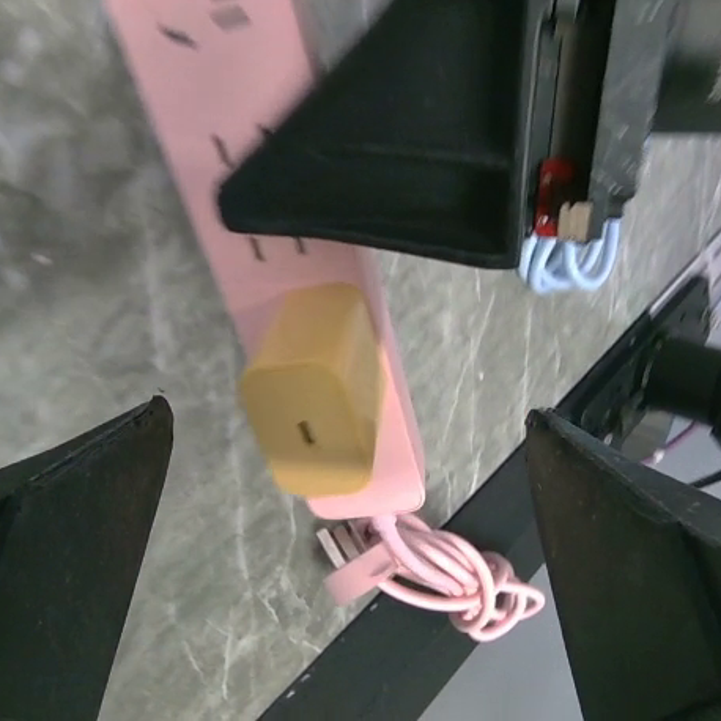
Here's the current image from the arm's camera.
Prompt: In the camera view, which horizontal direction from the gripper is the pink power strip in?
Response: Left.

Prompt: To put the pink power strip at the yellow plug, which way in the frame must it move? Answer with up or down.
Response: Down.

